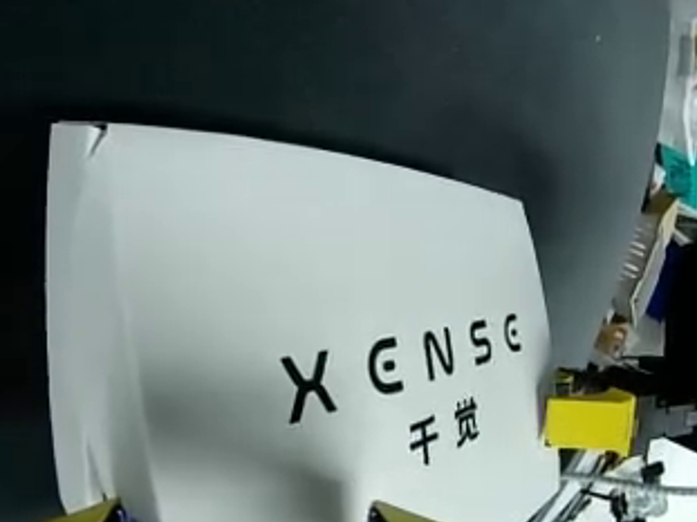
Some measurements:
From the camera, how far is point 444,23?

0.205 meters

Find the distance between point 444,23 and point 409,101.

0.048 meters

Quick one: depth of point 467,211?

0.201 meters

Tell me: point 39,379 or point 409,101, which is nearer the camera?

point 39,379

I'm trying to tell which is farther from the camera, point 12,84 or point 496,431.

point 496,431

